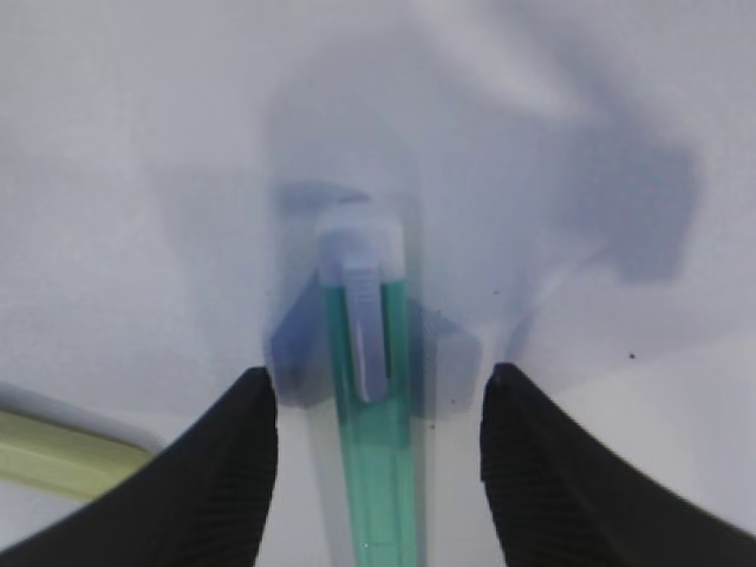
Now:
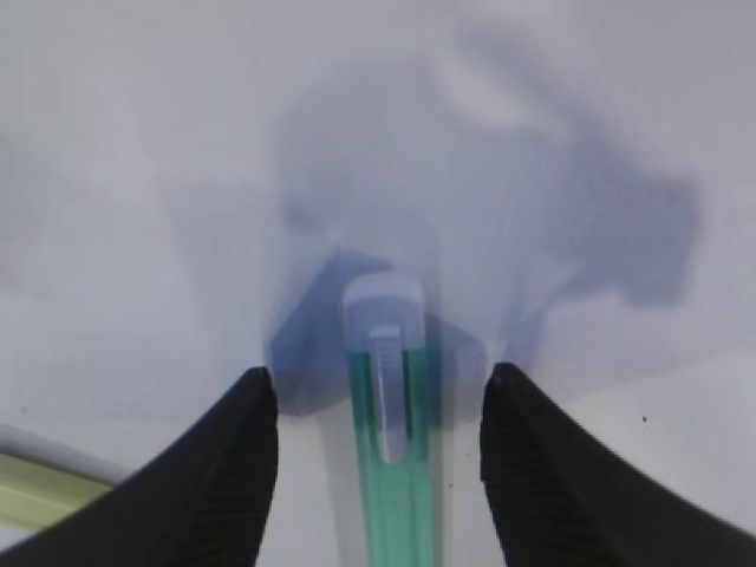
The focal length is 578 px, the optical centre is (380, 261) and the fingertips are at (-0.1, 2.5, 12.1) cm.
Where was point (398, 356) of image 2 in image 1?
[376, 289]
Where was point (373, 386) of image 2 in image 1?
[350, 326]
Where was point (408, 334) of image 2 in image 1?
[386, 267]
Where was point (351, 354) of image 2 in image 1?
[327, 291]
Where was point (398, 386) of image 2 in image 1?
[376, 323]
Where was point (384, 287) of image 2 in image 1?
[360, 216]
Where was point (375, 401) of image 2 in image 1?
[352, 342]
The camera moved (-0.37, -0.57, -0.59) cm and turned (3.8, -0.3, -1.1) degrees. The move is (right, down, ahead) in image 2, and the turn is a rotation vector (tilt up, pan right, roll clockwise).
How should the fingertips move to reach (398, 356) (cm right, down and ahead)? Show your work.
In image 1: (376, 289)
Lens distortion: small
Corrected for the turn = (376, 289) rotated by (-3.8, 0.3, 1.1) degrees = (378, 328)
Parallax in y = 328 - 356 = -28 px
Pixels from centre = 328 - 261 = 67 px
Depth = (focal length * move down - pixels from centre * move ahead) / parallax = (578 * (-0.57) - 67 * (-0.59)) / (-28) = (-329.46 - (-39.53)) / (-28) = -289.93 / (-28) = 10.4 cm
Right of the camera = (x - centre x) * depth / focal length = (398 - 380) * 10.4 / 578 = 0.3 cm
Down from the camera = (y - centre y) * depth / focal length = (356 - 261) * 10.4 / 578 = 1.7 cm
From the fingertips = (right, down, depth) - fingertips = (0.3, 1.7, 10.4) - (-0.1, 2.5, 12.1) = (0.4, -0.8, -1.7) cm
Would the fingertips close on that exact spot? maybe
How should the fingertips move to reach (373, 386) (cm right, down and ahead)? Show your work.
In image 1: (350, 326)
Lens distortion: small
Corrected for the turn = (350, 326) rotated by (-3.8, 0.3, 1.1) degrees = (351, 365)
Parallax in x = 351 - 373 = -22 px
Pixels from centre = 351 - 380 = -29 px
Depth = (focal length * move right - pixels from centre * move ahead) / parallax = (578 * (-0.37) - (-29) * (-0.59)) / (-22) = (-213.86 - 17.11) / (-22) = -230.97 / (-22) = 10.5 cm
Right of the camera = (x - centre x) * depth / focal length = (373 - 380) * 10.5 / 578 = -0.1 cm
Down from the camera = (y - centre y) * depth / focal length = (386 - 261) * 10.5 / 578 = 2.3 cm
From the fingertips = (right, down, depth) - fingertips = (-0.1, 2.3, 10.5) - (-0.1, 2.5, 12.1) = (0.0, -0.2, -1.6) cm
Would the fingertips close on that exact spot? yes
